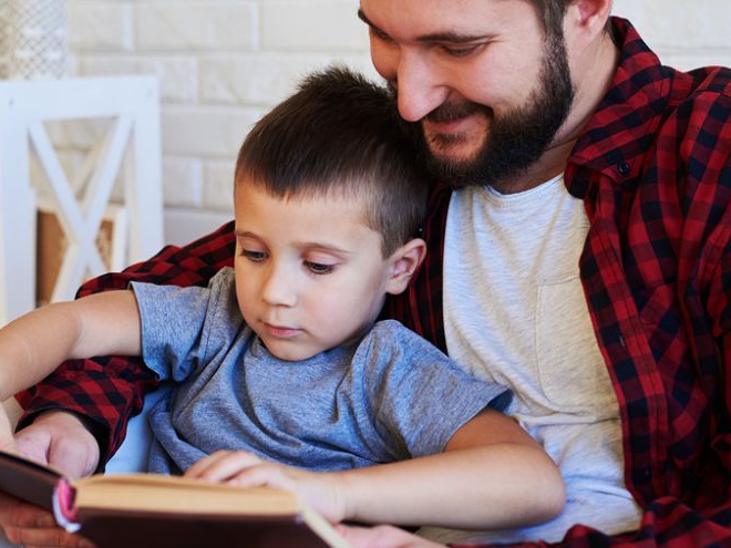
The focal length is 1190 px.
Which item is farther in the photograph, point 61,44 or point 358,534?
point 61,44

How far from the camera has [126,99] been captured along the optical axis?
223 centimetres

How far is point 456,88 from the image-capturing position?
1.29 metres

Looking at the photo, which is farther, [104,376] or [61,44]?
[61,44]

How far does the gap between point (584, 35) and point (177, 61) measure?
3.89 feet

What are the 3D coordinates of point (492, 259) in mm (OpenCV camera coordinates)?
(141, -16, 1326)

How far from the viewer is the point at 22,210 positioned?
2019 mm

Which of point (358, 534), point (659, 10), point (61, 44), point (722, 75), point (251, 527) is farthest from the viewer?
point (61, 44)

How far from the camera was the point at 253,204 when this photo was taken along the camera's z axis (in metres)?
1.27

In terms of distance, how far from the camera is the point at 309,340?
1.29 metres

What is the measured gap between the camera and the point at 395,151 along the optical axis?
1.34 m

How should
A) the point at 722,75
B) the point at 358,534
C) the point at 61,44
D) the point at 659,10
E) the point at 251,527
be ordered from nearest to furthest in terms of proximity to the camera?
the point at 251,527 → the point at 358,534 → the point at 722,75 → the point at 659,10 → the point at 61,44

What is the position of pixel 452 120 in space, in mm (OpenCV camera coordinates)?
(96, -170, 1317)

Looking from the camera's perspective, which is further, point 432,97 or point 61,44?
point 61,44

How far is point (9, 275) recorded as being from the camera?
6.64 ft

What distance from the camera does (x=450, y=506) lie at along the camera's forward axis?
1.07 meters

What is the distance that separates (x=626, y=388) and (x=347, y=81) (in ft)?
1.67

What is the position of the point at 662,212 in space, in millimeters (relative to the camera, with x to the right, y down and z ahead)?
(296, -62, 1187)

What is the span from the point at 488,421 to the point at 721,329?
0.24 meters

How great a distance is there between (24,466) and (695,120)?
0.72 m

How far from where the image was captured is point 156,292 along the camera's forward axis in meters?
1.38

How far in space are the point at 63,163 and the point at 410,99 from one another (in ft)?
4.60

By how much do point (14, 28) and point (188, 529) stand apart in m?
1.43
